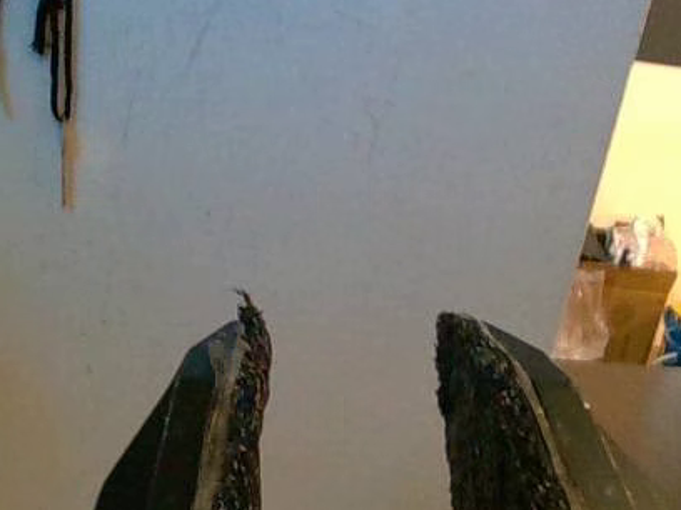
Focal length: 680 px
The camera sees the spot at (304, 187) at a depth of 41.2 cm.
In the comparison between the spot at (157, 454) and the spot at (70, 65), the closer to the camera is the spot at (157, 454).
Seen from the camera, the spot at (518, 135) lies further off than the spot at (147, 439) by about 33.0 cm.
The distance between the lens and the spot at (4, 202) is 39.9 cm.
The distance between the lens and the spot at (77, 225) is 40.8 cm.
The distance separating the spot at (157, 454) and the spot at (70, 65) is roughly 35.4 cm.
